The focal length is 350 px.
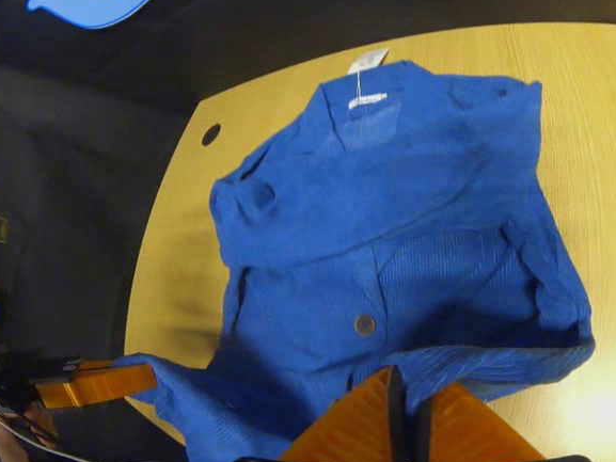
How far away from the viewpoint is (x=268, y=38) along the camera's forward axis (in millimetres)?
513

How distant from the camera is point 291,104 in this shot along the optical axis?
54.1cm

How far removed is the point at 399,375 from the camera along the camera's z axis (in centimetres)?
12.7

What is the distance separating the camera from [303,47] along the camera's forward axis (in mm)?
531

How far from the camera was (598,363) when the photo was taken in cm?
18.3

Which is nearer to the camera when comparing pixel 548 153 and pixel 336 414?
pixel 336 414

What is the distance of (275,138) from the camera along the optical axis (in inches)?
20.17

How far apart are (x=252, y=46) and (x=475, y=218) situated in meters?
0.522

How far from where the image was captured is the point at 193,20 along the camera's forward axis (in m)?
0.454

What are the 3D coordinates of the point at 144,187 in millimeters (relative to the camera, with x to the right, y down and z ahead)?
(-445, -132, 834)

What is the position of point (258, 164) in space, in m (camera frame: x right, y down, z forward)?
(-0.077, -0.112, 0.505)

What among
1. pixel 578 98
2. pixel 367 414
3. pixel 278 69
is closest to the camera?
pixel 367 414

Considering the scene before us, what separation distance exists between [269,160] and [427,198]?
27.2cm

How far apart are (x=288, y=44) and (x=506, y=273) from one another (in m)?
0.545

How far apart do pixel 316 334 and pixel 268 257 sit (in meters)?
0.104

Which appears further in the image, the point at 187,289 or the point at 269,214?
the point at 187,289

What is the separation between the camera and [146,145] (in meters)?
0.800

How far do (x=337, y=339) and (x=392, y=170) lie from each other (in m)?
0.198

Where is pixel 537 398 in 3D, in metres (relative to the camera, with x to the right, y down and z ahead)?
(0.182, 0.163, 0.204)

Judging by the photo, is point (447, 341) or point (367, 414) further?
point (447, 341)

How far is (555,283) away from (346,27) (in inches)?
20.15

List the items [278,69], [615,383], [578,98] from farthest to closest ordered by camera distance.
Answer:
[278,69] → [578,98] → [615,383]

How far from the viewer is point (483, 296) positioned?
256mm
